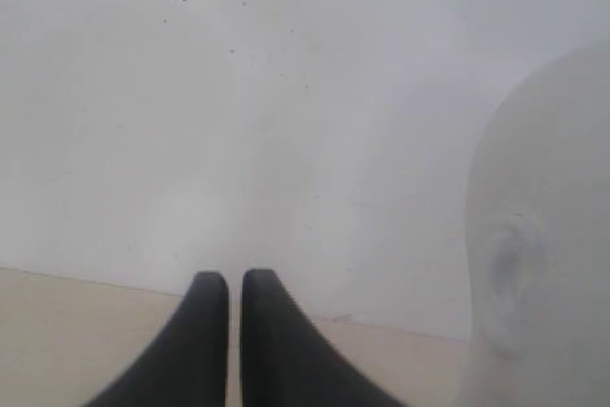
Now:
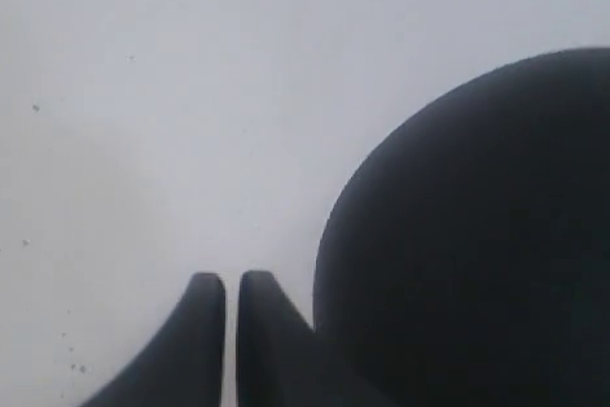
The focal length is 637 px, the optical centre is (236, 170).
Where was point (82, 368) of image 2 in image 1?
[173, 2]
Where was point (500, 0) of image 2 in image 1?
out of view
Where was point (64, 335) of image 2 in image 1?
out of view
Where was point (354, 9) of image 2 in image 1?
out of view
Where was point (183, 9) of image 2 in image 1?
out of view
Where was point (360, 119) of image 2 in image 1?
out of view
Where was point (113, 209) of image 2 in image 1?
out of view
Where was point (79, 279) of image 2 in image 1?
out of view
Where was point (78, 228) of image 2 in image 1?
out of view
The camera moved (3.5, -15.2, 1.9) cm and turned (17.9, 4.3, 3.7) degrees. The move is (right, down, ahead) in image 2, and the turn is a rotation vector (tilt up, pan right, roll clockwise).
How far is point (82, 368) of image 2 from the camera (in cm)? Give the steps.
In image 1: (173, 2)
Lens distortion: small
With the camera's turn undone = (173, 2) rotated by (-17.9, -4.3, -3.7) degrees = (122, 210)
Disparity in y = 210 - 368 = -158 px
Pixels from centre = 210 - 170 = 40 px
Depth = (focal length * move down - pixels from centre * move ahead) / disparity = (637 * (-15.2) - 40 * 1.9) / (-158) = (-9682.4 - 76) / (-158) = -9758.4 / (-158) = 61.8 cm
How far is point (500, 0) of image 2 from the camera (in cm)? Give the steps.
In image 1: out of view, so can't triangulate
Estimated depth ~ 69.4 cm
